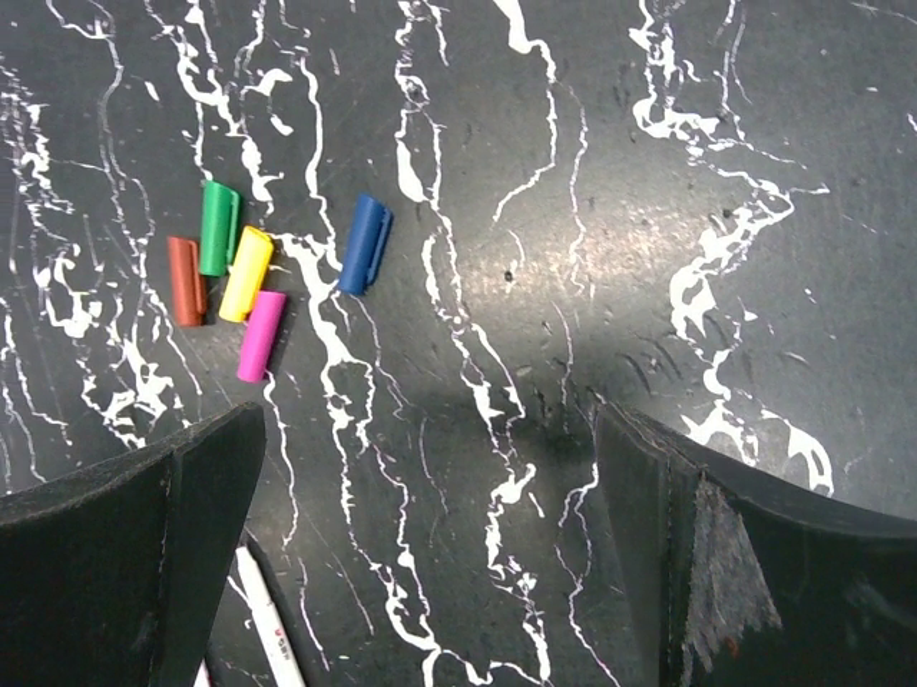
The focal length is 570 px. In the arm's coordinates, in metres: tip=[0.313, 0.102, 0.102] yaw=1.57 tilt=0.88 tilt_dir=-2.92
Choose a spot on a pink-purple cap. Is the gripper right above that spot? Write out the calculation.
Pink-purple cap: pixel (268, 304)
Going straight down, the gripper lands at: (488, 382)
Gap right in the image ≈ -0.095 m
Gap up in the image ≈ 0.033 m
Image right, in the arm's axes = (cos(yaw), sin(yaw)) = (cos(1.57), sin(1.57)) = (0.001, 1.000)
Image up, in the arm's axes = (-sin(yaw), cos(yaw)) = (-1.000, 0.001)
Move = gap right × image right + gap up × image up = -0.095 × (0.001, 1.000) + 0.033 × (-1.000, 0.001) = (-0.033, -0.095) m
Target = tip + move = (0.313, 0.102) + (-0.033, -0.095) = (0.280, 0.007) m
Length of the move = √((-0.033)² + (-0.095)²) = 0.101 m
Lined up (within 0.02 m)? 0.101 ≥ 0.02, so no
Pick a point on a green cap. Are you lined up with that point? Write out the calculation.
Green cap: pixel (221, 201)
Going straight down, the gripper lands at: (488, 382)
Gap right in the image ≈ -0.117 m
Gap up in the image ≈ 0.078 m
Image right, in the arm's axes = (cos(yaw), sin(yaw)) = (cos(1.57), sin(1.57)) = (0.001, 1.000)
Image up, in the arm's axes = (-sin(yaw), cos(yaw)) = (-1.000, 0.001)
Move = gap right × image right + gap up × image up = -0.117 × (0.001, 1.000) + 0.078 × (-1.000, 0.001) = (-0.078, -0.117) m
Target = tip + move = (0.313, 0.102) + (-0.078, -0.117) = (0.235, -0.015) m
Length of the move = √((-0.078)² + (-0.117)²) = 0.141 m
Lined up (within 0.02 m)? 0.141 ≥ 0.02, so no
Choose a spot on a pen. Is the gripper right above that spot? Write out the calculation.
Pen: pixel (268, 626)
Going straight down, the gripper lands at: (488, 382)
Gap right in the image ≈ -0.100 m
Gap up in the image ≈ -0.114 m
Image right, in the arm's axes = (cos(yaw), sin(yaw)) = (cos(1.57), sin(1.57)) = (0.001, 1.000)
Image up, in the arm's axes = (-sin(yaw), cos(yaw)) = (-1.000, 0.001)
Move = gap right × image right + gap up × image up = -0.100 × (0.001, 1.000) + (-0.114) × (-1.000, 0.001) = (0.114, -0.100) m
Target = tip + move = (0.313, 0.102) + (0.114, -0.100) = (0.427, 0.002) m
Length of the move = √(0.114² + (-0.100)²) = 0.152 m
Lined up (within 0.02 m)? 0.152 ≥ 0.02, so no
